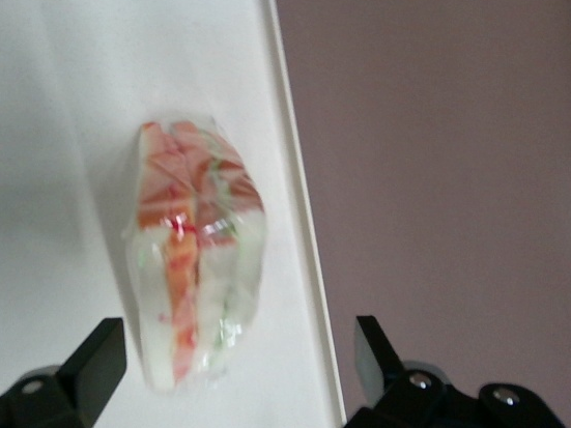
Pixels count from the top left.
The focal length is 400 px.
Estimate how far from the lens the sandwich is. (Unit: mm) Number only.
175
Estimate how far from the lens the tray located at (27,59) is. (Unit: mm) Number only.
210
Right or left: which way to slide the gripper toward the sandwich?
left
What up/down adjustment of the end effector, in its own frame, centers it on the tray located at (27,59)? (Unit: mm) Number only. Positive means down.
-111
